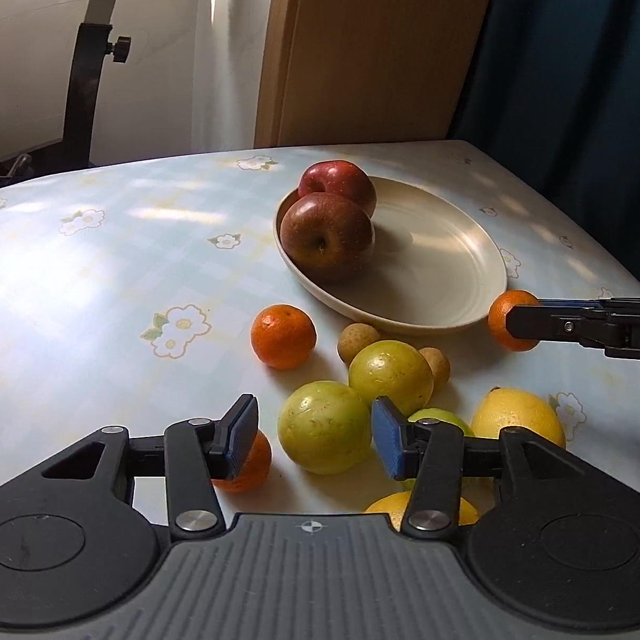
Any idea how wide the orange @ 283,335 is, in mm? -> 38 mm
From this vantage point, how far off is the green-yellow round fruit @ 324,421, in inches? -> 7.0 in
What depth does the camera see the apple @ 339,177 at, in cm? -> 30.2 cm
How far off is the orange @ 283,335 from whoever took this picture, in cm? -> 22.4 cm
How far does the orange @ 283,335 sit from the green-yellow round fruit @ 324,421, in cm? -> 6.2 cm
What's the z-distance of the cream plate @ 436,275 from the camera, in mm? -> 322 mm
